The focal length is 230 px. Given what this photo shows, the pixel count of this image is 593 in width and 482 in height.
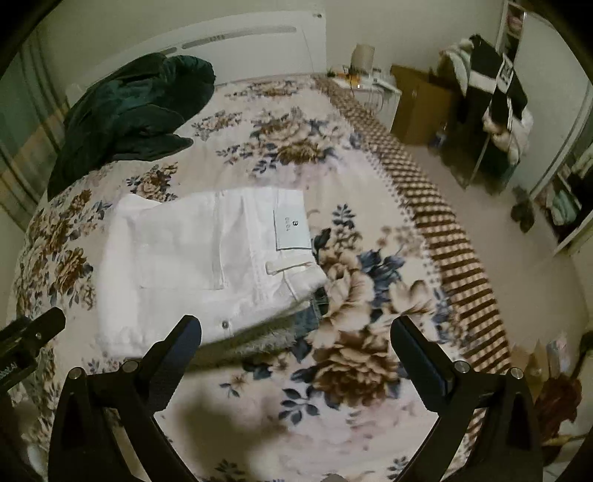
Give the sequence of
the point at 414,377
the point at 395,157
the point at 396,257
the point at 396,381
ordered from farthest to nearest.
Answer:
the point at 395,157
the point at 396,257
the point at 396,381
the point at 414,377

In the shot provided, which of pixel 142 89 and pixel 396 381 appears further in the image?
pixel 142 89

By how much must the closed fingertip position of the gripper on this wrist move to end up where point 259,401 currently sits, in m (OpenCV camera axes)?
(-0.049, 0.173, 0.138)

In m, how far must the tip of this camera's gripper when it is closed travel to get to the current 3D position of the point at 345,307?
0.226

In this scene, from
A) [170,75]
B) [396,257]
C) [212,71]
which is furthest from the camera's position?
[212,71]

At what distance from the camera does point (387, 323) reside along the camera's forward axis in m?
0.320

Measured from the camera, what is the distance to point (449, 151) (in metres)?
1.307

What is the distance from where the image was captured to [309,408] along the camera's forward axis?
0.262 metres

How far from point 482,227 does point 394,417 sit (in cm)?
138.1

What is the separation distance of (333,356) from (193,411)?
228 mm

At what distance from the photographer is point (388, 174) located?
0.497 meters

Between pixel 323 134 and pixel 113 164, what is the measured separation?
719mm

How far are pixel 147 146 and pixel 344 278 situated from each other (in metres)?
0.726

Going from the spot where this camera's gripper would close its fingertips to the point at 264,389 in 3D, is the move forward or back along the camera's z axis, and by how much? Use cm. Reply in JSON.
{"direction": "forward", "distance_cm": 14.8}

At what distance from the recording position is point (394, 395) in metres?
0.263

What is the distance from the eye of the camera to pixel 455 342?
0.293 metres

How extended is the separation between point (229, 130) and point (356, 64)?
3.592ft

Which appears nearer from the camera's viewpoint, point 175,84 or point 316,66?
point 175,84

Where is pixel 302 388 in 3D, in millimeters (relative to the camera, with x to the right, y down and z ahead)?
(12, 190, 278)

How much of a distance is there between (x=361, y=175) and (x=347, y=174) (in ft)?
0.107

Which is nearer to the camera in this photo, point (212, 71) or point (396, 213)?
point (396, 213)

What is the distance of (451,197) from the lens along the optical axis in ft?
3.833

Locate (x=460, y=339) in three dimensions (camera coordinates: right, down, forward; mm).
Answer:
(288, 150, 295)

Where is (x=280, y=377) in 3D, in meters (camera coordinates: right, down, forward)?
(-0.019, 0.177, 0.285)

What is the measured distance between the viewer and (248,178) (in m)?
0.503

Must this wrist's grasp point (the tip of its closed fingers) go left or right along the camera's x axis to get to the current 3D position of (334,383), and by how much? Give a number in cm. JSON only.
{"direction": "right", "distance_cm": 5.7}

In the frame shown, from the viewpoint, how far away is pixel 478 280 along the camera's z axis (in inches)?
13.69
